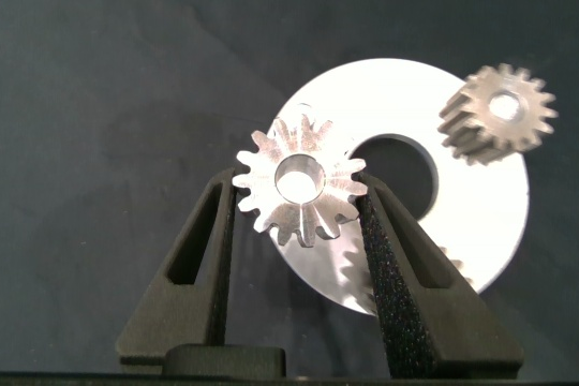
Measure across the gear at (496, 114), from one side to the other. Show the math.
Real size ≈ 4.3 cm
Edge pixels: (482, 67), (509, 153)
Size in pixels = √((509 - 482)² + (153 - 67)²) = 90 px
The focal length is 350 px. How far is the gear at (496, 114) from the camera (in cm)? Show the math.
Distance from the camera = focal length · real size / size in pixels = 350 · 4.3 / 90 = 16.7 cm
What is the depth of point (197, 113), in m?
0.200
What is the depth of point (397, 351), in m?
0.084
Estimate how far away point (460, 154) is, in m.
0.178
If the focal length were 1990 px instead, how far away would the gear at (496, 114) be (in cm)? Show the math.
Distance from the camera = focal length · real size / size in pixels = 1990 · 4.3 / 90 = 95.1 cm
